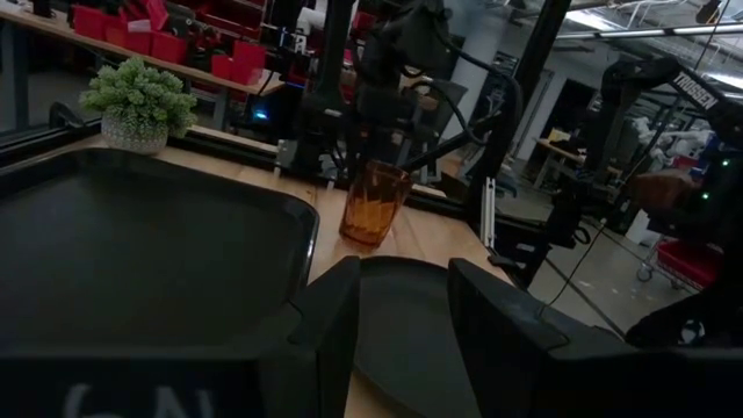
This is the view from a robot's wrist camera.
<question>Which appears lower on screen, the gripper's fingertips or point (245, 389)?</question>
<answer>point (245, 389)</answer>
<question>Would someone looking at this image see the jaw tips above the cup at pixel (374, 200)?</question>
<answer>no</answer>
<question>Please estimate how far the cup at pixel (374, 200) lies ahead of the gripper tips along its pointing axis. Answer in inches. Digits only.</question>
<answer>15.4</answer>
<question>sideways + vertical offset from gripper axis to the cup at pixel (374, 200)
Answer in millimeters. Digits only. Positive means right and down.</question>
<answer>(-12, 104)</answer>
